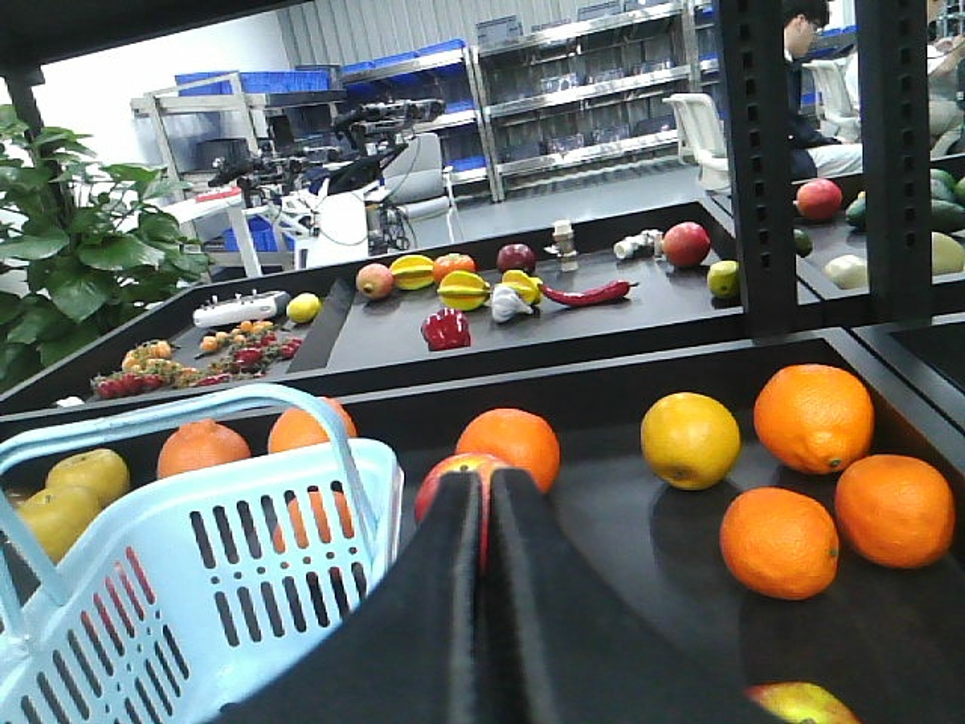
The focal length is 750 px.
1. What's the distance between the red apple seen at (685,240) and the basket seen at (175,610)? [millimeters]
It comes to 1030 millimeters.
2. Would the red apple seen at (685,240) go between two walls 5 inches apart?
Yes.
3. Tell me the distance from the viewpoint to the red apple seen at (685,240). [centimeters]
Roughly 130.3 centimeters.
